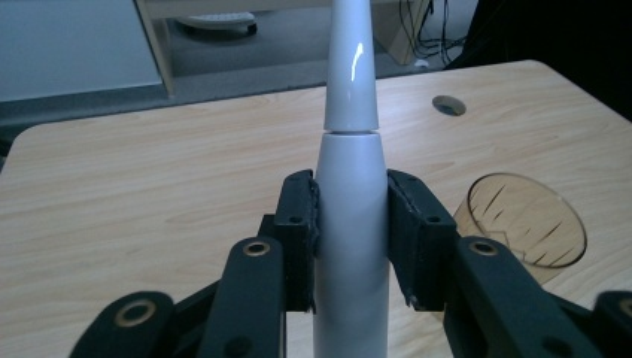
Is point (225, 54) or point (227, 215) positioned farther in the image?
point (225, 54)

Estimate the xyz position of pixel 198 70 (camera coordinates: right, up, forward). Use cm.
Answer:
(-54.1, 49.9, 148.6)

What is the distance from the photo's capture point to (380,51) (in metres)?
1.742

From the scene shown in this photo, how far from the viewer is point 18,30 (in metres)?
1.048

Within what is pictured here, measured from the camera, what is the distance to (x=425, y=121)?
1.442 feet

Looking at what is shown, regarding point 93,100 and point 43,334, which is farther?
point 93,100

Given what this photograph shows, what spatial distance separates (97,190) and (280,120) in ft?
0.722

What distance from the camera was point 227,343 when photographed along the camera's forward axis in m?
0.047

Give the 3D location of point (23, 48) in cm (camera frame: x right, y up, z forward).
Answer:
(-99.3, 44.2, 108.9)

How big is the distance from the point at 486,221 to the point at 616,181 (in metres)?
0.255

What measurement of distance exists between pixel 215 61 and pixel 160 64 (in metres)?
0.334

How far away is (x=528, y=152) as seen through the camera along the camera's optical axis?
1.352ft

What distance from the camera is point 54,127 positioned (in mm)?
389

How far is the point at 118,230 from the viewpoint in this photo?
30.4 cm

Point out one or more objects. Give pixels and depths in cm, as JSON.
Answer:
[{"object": "white electric toothbrush", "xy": [351, 246], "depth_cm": 9.0}]

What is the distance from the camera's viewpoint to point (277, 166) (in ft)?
1.210

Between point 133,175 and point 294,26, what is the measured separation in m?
1.726

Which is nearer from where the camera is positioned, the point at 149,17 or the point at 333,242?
the point at 333,242
